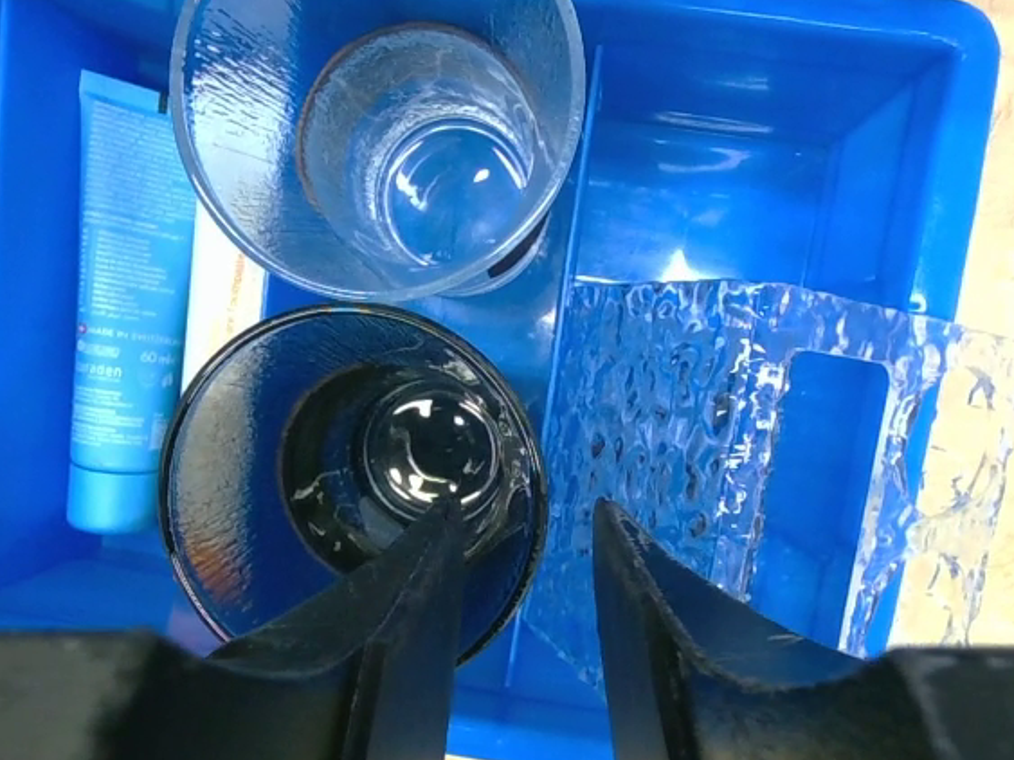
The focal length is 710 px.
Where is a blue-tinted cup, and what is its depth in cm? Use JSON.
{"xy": [380, 135], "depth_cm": 21.1}
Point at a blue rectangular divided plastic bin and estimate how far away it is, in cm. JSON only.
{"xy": [780, 132], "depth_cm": 22.8}
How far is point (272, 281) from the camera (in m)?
0.20
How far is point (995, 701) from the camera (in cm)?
3.2
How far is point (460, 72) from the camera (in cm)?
19.1
